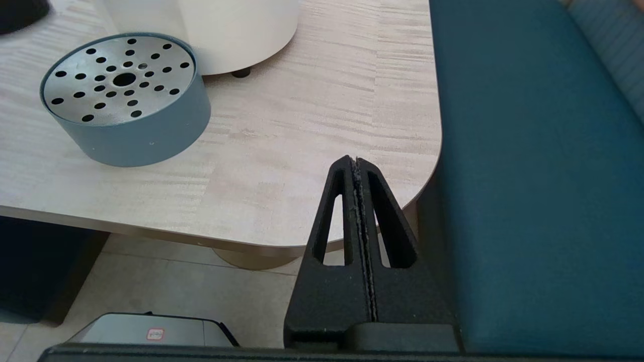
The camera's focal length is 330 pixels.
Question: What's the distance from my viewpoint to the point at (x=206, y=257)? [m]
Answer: 1.036

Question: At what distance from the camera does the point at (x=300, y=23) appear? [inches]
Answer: 16.1

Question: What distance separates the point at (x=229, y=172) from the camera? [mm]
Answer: 276

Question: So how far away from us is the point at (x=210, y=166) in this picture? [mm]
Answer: 278

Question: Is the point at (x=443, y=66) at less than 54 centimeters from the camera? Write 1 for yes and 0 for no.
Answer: 0

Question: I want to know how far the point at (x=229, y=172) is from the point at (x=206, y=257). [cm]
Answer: 85.2

